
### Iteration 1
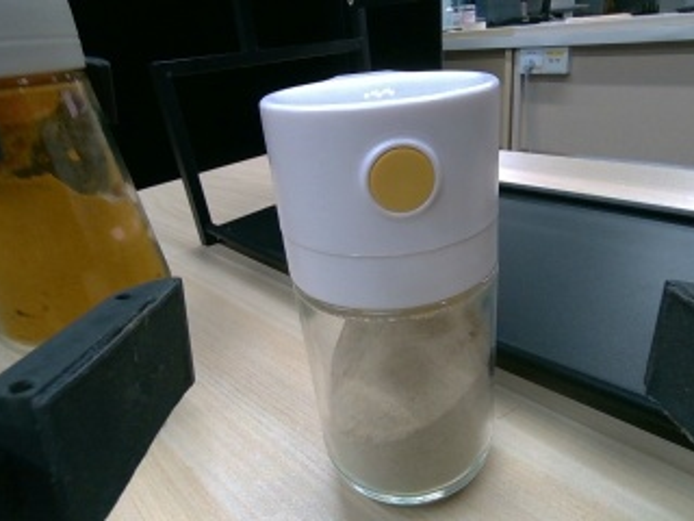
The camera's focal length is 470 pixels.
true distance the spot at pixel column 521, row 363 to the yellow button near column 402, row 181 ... 5.9 in
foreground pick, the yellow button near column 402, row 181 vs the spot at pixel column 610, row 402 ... the yellow button near column 402, row 181

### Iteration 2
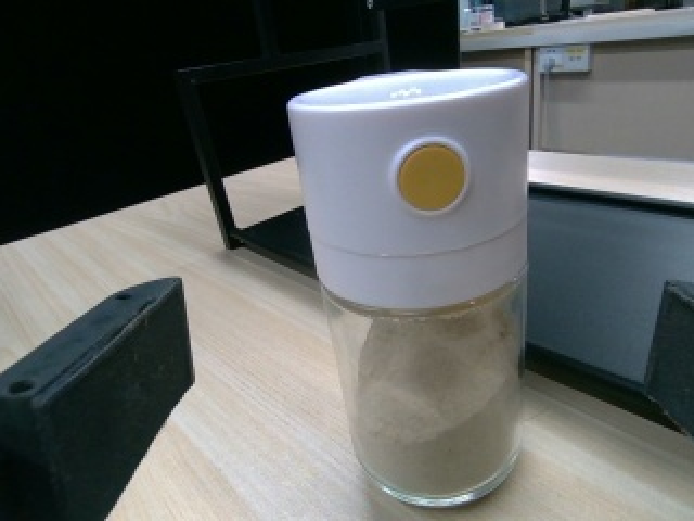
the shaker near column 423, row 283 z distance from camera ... 4.8 in
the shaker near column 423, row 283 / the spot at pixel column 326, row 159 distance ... 1.6 in
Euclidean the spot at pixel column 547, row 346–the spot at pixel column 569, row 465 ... 2.7 in

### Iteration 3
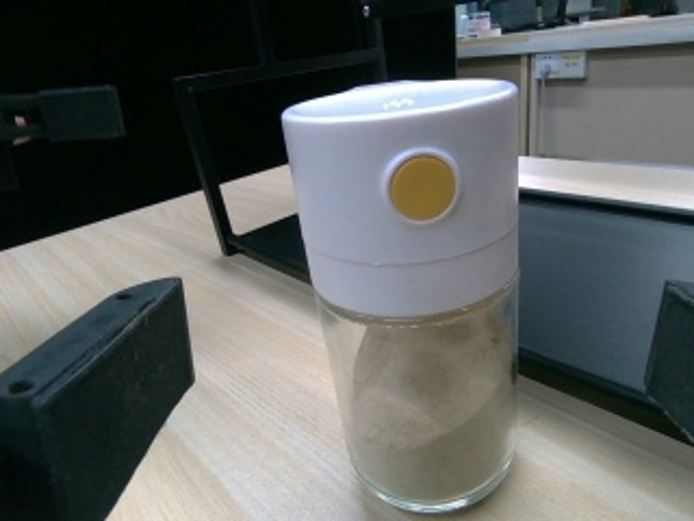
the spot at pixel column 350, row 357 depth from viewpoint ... 5.8 in
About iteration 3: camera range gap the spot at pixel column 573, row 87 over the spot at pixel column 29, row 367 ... 53.5 in

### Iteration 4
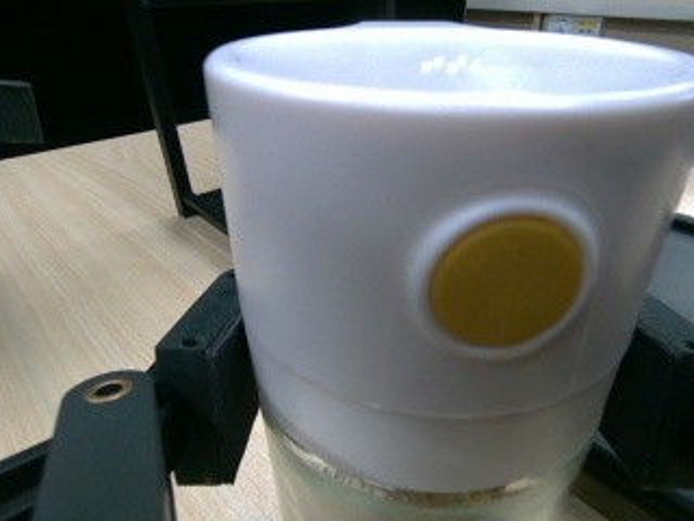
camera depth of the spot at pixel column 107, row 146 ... 20.8 in
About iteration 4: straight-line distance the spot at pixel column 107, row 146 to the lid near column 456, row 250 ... 22.4 in

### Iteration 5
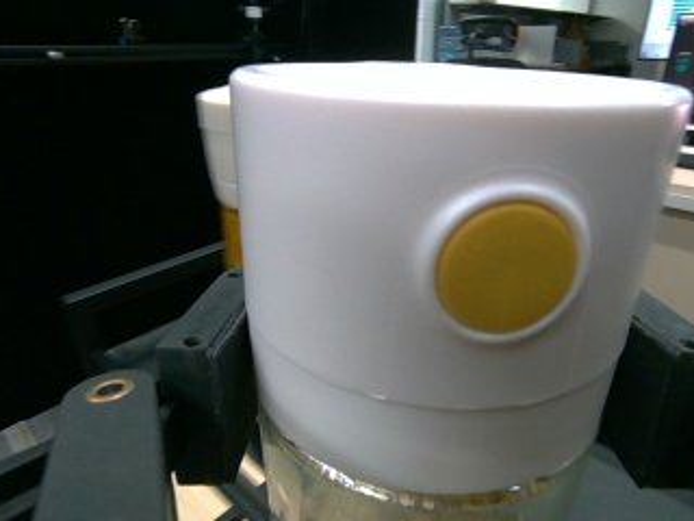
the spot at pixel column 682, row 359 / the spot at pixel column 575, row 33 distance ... 177.8 in
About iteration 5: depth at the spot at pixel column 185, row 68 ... 51.7 in
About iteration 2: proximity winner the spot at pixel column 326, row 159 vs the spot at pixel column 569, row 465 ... the spot at pixel column 326, row 159
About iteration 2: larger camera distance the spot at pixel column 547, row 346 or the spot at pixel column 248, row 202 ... the spot at pixel column 248, row 202
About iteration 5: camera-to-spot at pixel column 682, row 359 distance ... 2.6 in
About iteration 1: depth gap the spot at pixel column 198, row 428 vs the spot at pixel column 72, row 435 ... 6.2 in
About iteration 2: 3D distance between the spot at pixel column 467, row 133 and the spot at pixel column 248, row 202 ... 17.6 in
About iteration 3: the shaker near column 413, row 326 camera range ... 5.1 in
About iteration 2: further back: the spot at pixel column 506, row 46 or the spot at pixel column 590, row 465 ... the spot at pixel column 506, row 46
